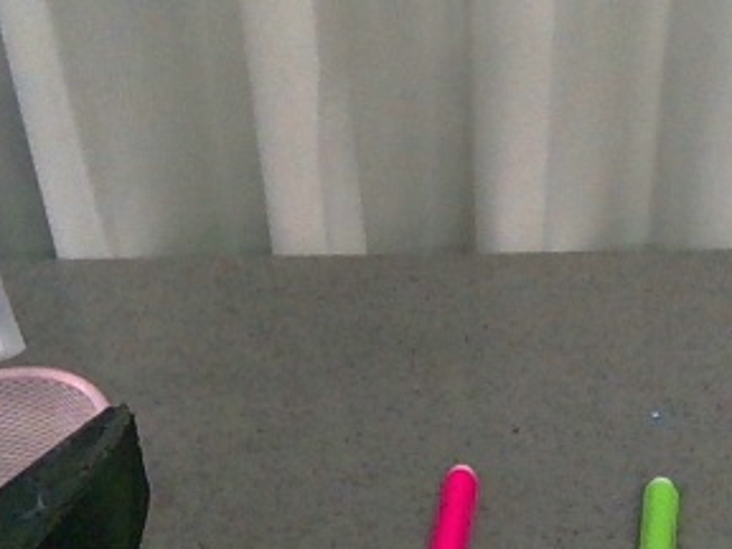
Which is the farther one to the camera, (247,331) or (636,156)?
(636,156)

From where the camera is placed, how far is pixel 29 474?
0.299ft

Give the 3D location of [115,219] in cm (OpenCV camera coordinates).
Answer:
(-16.4, -3.7, 68.6)

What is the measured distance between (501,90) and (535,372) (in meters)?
0.18

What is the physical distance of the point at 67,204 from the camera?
0.68 meters

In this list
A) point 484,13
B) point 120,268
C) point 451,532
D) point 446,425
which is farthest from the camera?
point 120,268

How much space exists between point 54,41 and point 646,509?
421 mm

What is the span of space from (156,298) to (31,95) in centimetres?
14.6

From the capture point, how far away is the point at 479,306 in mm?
624

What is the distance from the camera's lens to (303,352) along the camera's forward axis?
596mm

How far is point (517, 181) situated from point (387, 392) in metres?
0.18

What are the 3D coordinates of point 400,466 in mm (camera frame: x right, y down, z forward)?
(18, 95, 511)

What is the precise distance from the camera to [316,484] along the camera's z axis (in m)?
0.51

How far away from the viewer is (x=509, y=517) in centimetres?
47.7

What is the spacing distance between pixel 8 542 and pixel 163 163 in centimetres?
62.8

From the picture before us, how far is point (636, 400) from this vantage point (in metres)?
0.54

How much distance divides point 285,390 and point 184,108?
22.6 cm

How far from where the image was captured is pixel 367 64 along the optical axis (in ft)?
2.07

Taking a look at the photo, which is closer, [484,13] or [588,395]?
[588,395]

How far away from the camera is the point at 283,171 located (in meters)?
0.66

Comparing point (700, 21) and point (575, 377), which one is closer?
point (575, 377)

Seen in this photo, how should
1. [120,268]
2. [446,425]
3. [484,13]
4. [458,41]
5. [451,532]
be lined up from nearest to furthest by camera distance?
[451,532]
[446,425]
[484,13]
[458,41]
[120,268]

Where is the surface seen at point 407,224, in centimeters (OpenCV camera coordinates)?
(3.1, -3.6, 71.8)
